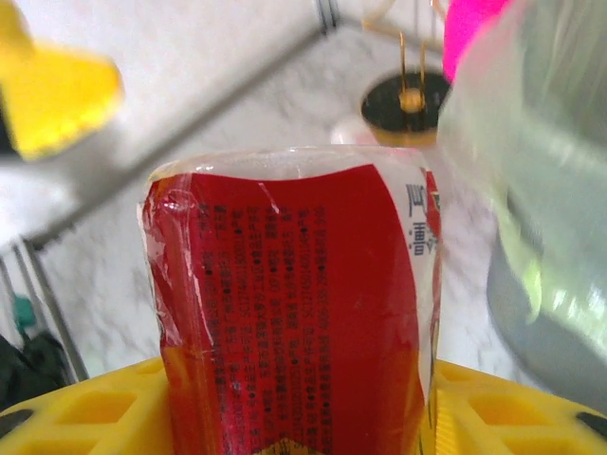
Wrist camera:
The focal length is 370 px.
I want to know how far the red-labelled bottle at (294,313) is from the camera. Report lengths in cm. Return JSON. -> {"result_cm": 6.0}
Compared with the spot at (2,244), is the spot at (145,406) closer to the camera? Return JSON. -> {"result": true}
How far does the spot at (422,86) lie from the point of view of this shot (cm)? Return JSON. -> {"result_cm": 55.6}
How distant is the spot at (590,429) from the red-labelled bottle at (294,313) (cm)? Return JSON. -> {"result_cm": 5.0}
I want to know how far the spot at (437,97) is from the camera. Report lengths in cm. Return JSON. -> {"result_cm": 54.0}
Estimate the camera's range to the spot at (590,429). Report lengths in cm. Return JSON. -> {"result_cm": 5.9}
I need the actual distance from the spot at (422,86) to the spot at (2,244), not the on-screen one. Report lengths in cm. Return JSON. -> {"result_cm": 72.4}
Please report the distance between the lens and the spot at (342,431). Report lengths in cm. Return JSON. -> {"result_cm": 6.2}
